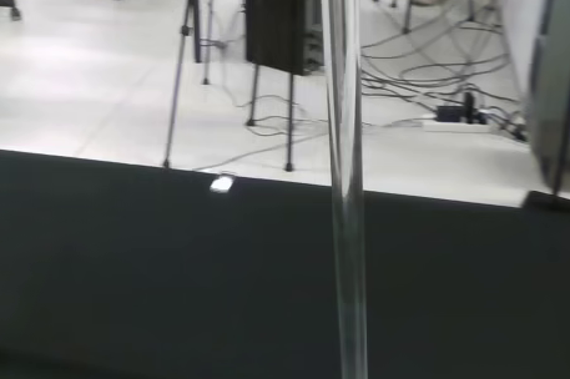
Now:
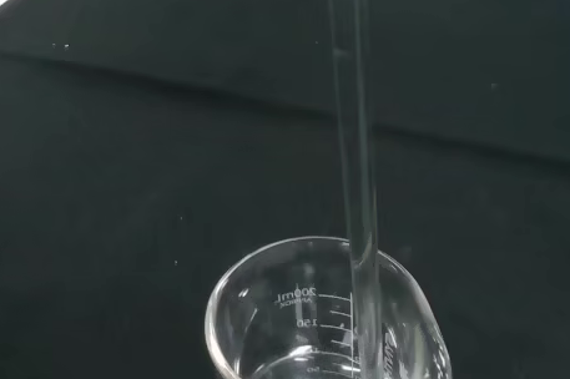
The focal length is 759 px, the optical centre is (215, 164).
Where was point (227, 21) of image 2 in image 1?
[10, 282]
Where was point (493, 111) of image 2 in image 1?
[200, 354]
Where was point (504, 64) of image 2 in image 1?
[211, 313]
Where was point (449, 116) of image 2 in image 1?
[170, 360]
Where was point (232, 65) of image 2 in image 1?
[12, 323]
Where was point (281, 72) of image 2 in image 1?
[50, 328]
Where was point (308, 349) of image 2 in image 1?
out of view
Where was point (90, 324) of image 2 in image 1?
out of view
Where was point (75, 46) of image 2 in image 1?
out of view
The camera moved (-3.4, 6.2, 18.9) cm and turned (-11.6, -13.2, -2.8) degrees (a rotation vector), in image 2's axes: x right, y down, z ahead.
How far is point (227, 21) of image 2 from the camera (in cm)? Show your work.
In image 1: (10, 282)
Lens distortion: small
Corrected for the turn = (10, 282) rotated by (11.6, 13.2, 2.8) degrees = (190, 120)
Shift in y = 120 - 21 = 99 px
Pixels from centre = 120 - 164 = -44 px
Depth = (focal length * move down - pixels from centre * move ahead) / shift = (759 * 6.2 - (-44) * 18.9) / 99 = (4705.8 - (-831.6)) / 99 = 5537.4 / 99 = 55.9 cm
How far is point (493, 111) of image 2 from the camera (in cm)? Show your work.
In image 1: (200, 354)
Lens distortion: small
Corrected for the turn = (200, 354) rotated by (11.6, 13.2, 2.8) degrees = (370, 202)
Shift in x = 370 - 493 = -123 px
Pixels from centre = 370 - 215 = 155 px
Depth = (focal length * move right - pixels from centre * move ahead) / shift = (759 * (-3.4) - 155 * 18.9) / (-123) = (-2580.6 - 2929.5) / (-123) = -5510.1 / (-123) = 44.8 cm
